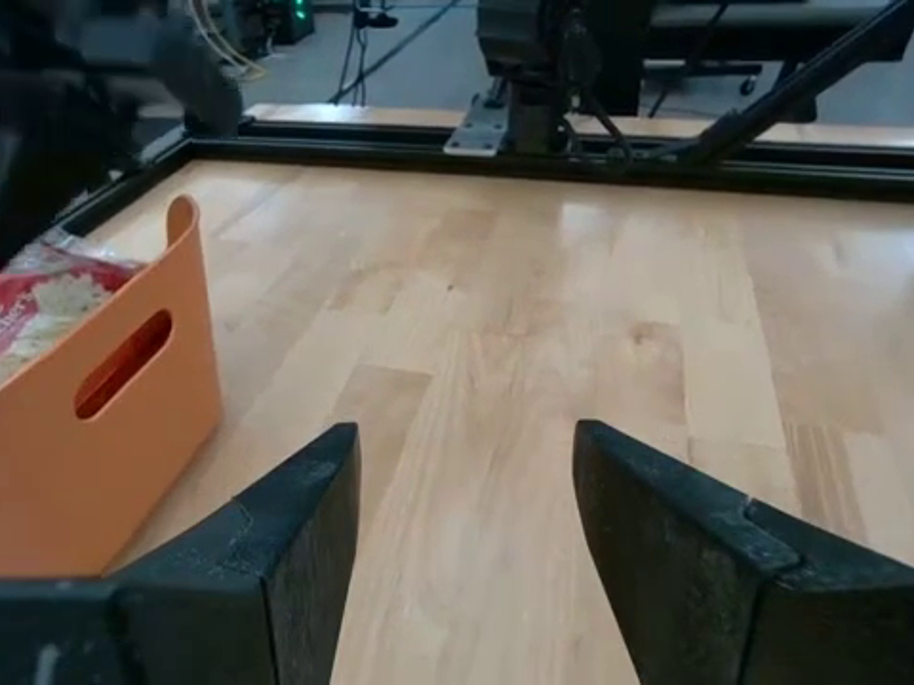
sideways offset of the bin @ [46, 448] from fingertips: 14 cm to the left
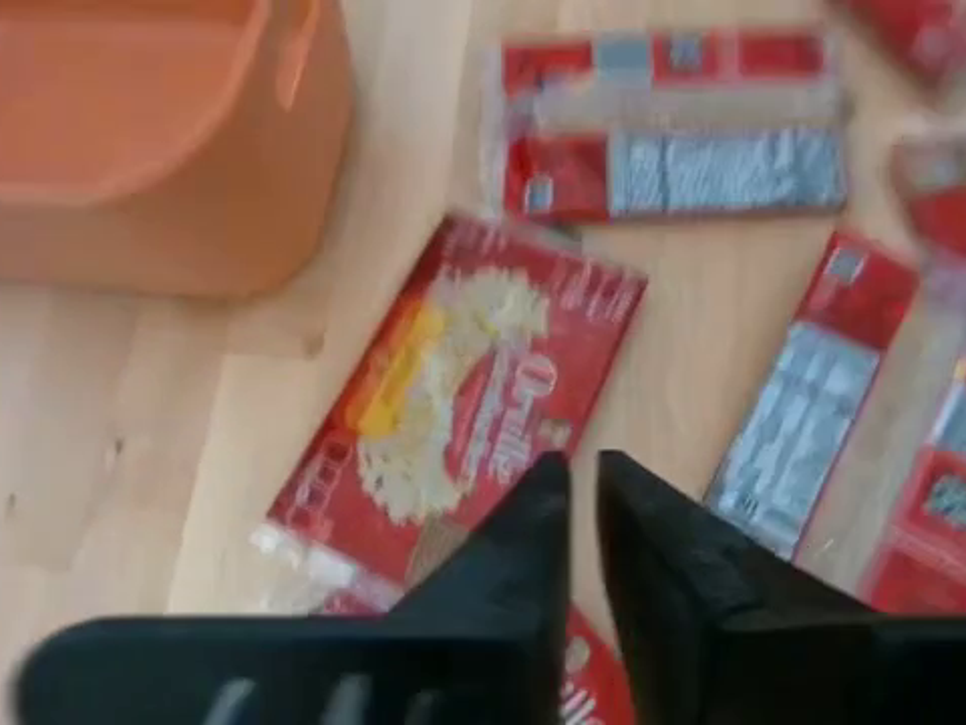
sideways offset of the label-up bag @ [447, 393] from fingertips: 4 cm to the left
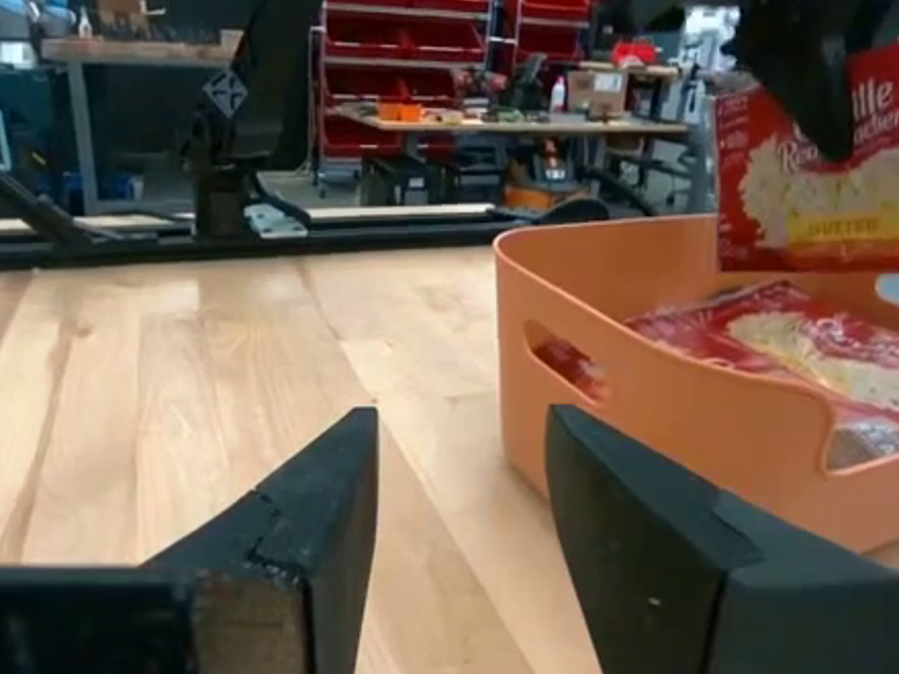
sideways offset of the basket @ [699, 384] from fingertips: 9 cm to the right
